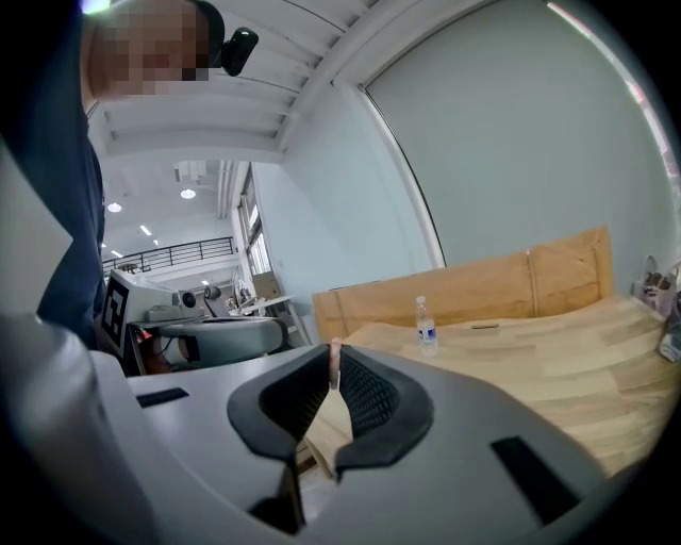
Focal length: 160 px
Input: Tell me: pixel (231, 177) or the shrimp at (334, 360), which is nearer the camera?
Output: the shrimp at (334, 360)
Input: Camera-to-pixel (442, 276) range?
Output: approximately 0.71 m
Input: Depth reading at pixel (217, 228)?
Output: approximately 5.80 m
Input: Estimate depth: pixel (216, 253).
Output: approximately 5.72 m
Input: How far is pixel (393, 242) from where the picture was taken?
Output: approximately 0.93 m
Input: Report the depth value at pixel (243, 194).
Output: approximately 5.01 m
